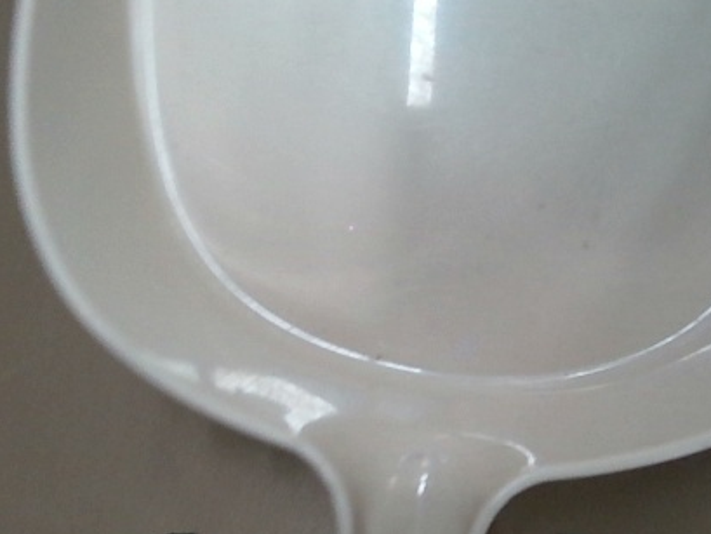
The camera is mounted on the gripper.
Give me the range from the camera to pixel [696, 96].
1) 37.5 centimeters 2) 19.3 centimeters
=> 2)
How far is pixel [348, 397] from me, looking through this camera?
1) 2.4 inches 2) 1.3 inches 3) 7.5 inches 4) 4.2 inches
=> 3)
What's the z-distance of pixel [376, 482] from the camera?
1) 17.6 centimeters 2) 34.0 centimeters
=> 1)
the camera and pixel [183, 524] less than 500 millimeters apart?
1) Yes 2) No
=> 1)
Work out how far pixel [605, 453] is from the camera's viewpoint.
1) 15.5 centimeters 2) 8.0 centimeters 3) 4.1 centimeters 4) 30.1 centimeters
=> 1)
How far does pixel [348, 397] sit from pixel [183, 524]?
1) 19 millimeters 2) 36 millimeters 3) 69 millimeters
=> 3)
